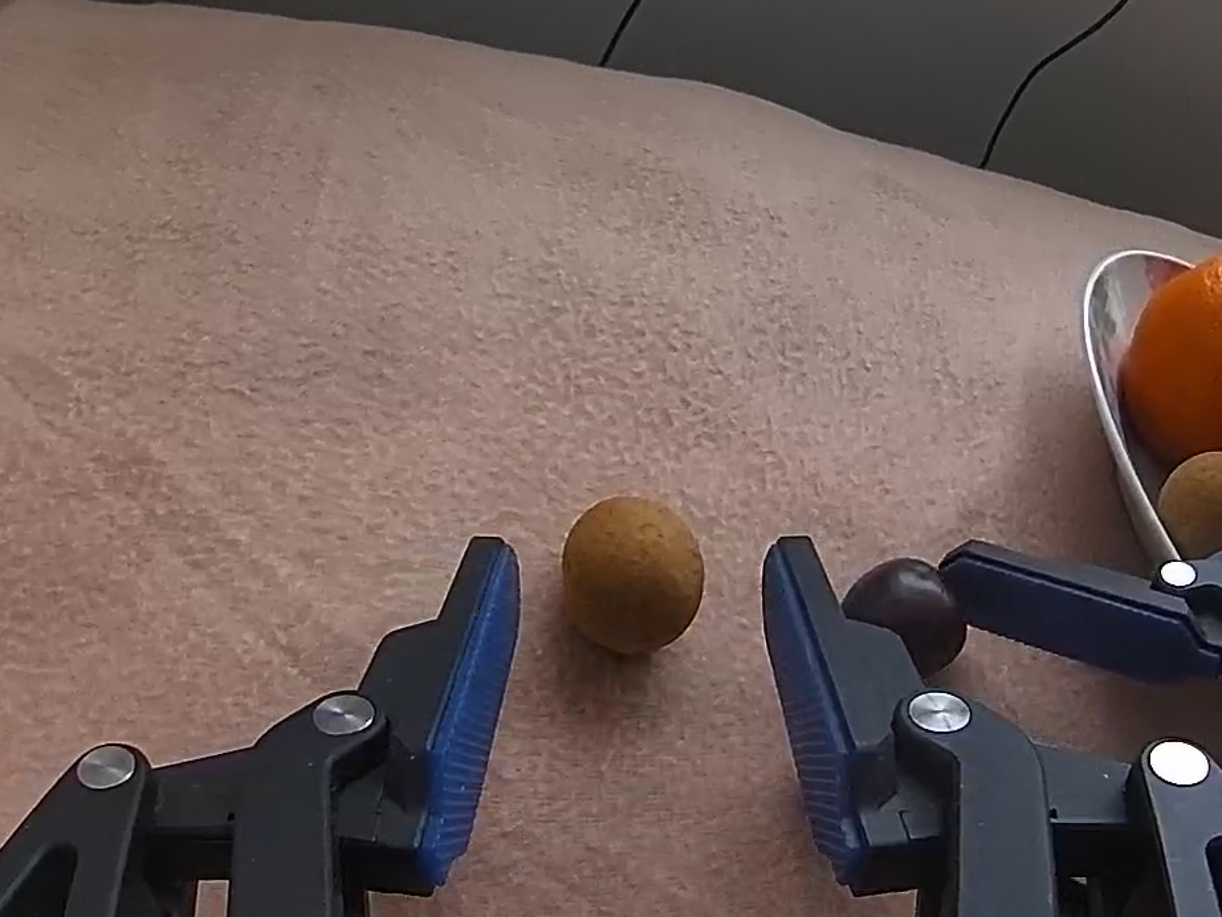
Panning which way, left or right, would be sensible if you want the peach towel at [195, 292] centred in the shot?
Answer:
left
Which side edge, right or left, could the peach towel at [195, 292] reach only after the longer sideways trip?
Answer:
right
